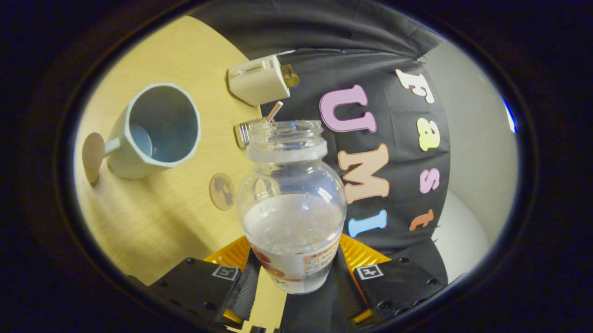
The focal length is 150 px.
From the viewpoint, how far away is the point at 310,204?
77 mm

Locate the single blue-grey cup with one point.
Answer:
(155, 132)

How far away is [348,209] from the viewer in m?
0.848

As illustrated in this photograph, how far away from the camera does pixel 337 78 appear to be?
711mm

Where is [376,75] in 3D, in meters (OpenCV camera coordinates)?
(0.491, -0.712, 0.681)

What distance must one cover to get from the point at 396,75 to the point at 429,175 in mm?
842

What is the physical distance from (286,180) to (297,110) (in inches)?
31.14

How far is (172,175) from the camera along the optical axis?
5.76 inches

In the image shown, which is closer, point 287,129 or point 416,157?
point 287,129

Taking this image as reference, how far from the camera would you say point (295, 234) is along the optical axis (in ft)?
0.246

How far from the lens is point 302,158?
0.244 ft

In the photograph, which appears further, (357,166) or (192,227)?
(357,166)

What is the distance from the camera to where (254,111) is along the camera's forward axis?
0.537m

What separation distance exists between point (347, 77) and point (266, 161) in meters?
0.951

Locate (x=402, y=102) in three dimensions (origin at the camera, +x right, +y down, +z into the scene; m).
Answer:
(0.658, -0.515, 0.704)

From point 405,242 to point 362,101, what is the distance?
48.60 inches

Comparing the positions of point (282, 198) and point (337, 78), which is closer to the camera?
point (282, 198)

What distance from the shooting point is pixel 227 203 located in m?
0.254
